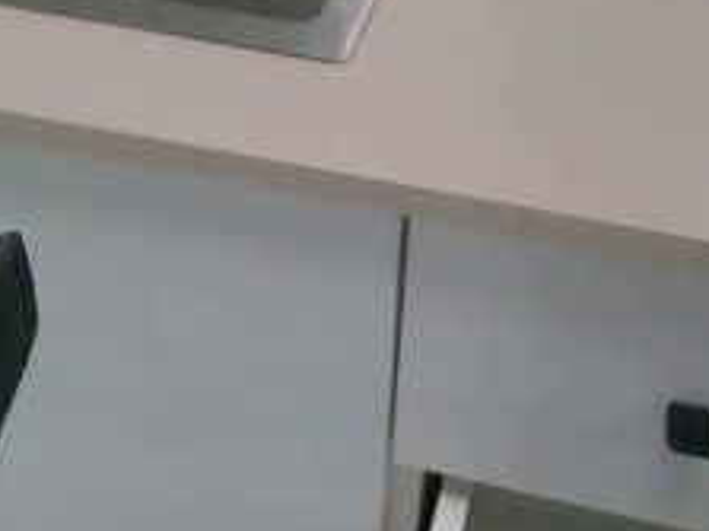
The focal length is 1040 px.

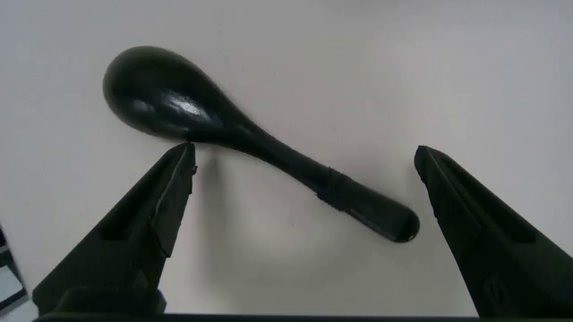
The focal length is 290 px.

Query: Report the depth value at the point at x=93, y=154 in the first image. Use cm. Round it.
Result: 39
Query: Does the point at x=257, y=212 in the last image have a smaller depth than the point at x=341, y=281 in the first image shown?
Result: Yes
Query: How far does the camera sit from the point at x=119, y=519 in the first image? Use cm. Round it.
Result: 69
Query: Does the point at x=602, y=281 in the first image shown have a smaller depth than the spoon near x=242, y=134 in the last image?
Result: No
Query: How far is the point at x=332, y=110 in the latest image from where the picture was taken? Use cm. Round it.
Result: 15
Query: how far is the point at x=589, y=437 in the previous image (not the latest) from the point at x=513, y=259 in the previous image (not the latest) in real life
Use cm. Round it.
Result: 14
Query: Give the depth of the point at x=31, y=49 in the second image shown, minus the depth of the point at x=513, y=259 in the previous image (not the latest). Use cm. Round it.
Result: -27
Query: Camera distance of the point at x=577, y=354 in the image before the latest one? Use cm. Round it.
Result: 44
